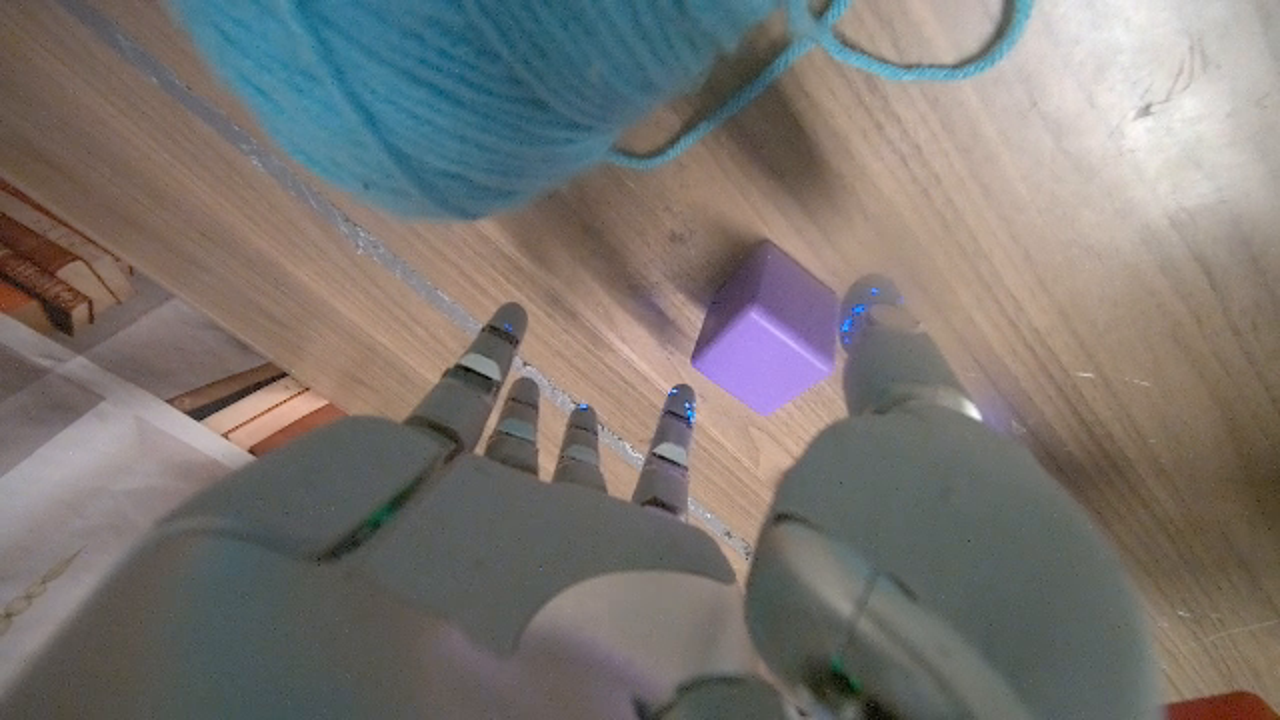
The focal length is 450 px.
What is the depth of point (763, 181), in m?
0.165
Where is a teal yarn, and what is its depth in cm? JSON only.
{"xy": [481, 91], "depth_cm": 8.1}
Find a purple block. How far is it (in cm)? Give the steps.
Pixel: (771, 351)
Endpoints: (728, 390), (815, 278)
Apparent size = √((815 - 728)² + (390 - 278)²) = 142 px
Physical size ≈ 5.3 cm
Distance from the camera = focal length · physical size / apparent size = 450 · 5.3 / 142 = 16.8 cm
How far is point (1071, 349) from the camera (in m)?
0.169
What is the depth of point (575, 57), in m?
0.077
